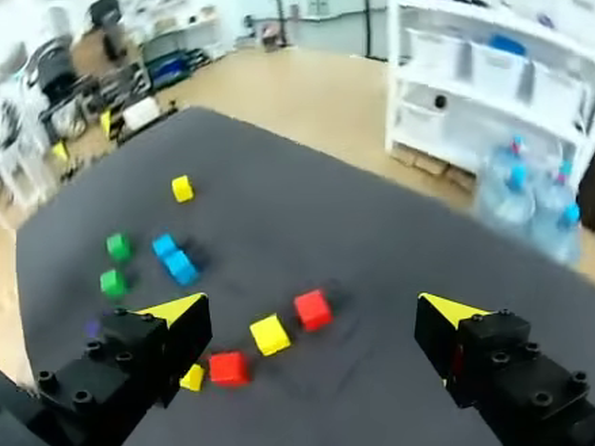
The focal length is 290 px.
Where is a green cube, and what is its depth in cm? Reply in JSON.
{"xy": [114, 288], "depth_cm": 31.2}
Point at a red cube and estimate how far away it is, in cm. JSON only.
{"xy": [312, 309], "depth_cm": 28.8}
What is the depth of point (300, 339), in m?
0.292
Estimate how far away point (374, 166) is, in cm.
173.7
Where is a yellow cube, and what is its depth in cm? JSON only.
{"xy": [270, 336], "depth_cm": 26.7}
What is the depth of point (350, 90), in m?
2.660
